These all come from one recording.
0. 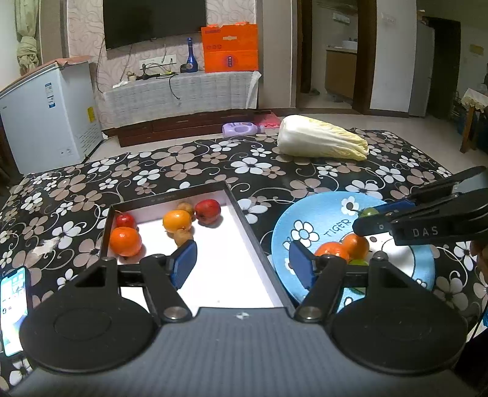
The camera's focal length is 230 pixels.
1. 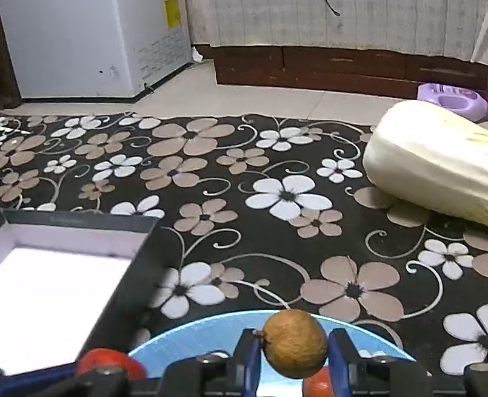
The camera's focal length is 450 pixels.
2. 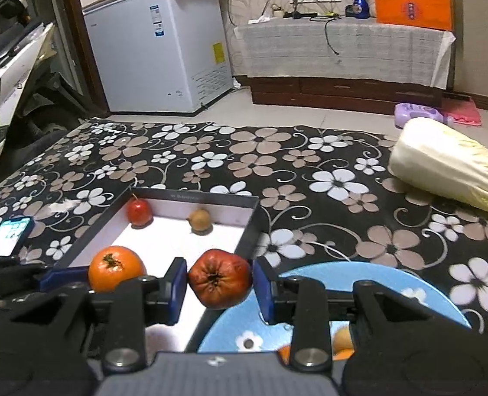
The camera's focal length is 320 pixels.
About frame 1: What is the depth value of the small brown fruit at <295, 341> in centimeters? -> 12.4 cm
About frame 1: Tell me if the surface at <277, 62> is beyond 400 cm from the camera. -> no
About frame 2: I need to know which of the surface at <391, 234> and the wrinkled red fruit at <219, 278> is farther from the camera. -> the surface at <391, 234>
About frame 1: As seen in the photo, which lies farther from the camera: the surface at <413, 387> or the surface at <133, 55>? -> the surface at <133, 55>
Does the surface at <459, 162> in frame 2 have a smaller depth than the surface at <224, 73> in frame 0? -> yes
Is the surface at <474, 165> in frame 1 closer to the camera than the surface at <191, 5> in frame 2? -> yes
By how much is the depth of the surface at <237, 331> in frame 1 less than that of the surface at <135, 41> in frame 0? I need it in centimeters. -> 126.5 cm
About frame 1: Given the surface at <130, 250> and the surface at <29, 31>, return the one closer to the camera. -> the surface at <130, 250>
